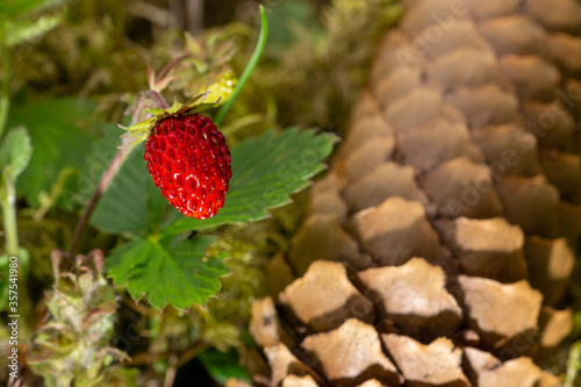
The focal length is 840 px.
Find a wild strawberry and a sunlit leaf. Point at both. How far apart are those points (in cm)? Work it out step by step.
Wild strawberry: at (189, 164), depth ≈ 10.6 cm
Sunlit leaf: at (167, 271), depth ≈ 11.5 cm
Gap across the image ≈ 1.5 cm
Depth gap = 11.5 - 10.6 = 0.9 cm
Total distance = √(gap across the image² + depth gap²) = √(1.5² + 0.9²) = 1.7 cm
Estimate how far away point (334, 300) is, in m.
0.113
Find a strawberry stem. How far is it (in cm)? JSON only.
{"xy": [112, 169], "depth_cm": 11.6}
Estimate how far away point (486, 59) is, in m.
0.131
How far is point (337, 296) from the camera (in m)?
0.113
